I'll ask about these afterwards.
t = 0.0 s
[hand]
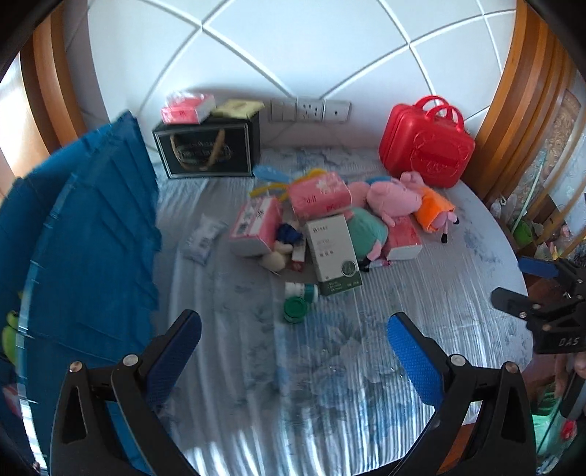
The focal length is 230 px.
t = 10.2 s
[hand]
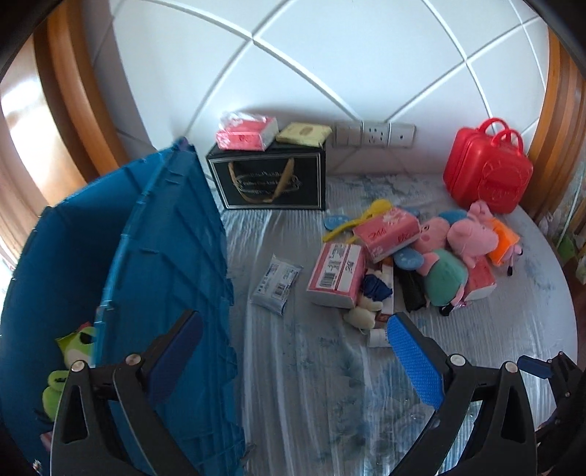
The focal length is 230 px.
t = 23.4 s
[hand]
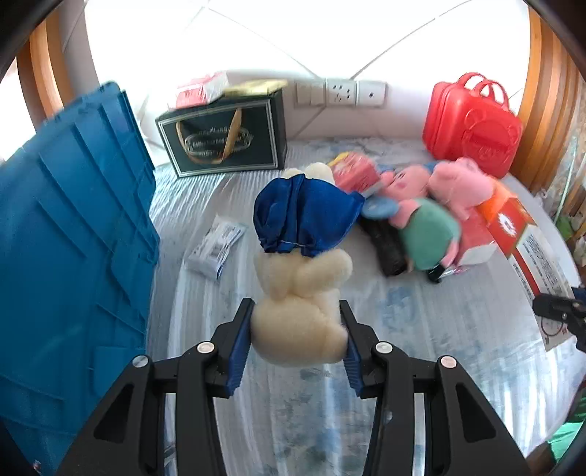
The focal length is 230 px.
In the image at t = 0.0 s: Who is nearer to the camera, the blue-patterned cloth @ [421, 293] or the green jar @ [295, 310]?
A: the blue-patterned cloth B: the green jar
B
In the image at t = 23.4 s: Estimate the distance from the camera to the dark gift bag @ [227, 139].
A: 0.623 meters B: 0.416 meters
B
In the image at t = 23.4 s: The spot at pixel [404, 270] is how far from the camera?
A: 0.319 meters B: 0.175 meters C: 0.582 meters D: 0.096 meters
A
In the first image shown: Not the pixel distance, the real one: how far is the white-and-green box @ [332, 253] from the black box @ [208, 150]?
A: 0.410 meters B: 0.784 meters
A
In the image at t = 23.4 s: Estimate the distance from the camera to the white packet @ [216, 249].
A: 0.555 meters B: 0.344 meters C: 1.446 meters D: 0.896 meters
B
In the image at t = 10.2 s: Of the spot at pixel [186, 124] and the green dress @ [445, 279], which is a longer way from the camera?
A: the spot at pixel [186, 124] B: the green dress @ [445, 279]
A
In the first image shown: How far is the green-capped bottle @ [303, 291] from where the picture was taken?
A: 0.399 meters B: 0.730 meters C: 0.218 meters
A
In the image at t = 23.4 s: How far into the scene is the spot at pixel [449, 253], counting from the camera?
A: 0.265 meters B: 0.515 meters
A
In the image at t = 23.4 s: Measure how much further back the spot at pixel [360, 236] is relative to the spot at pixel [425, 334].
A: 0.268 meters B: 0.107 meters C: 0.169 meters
B
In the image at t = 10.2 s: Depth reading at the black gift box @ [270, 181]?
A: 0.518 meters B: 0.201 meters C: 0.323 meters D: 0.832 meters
A
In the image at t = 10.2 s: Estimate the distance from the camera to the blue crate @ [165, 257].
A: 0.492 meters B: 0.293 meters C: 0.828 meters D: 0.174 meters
D
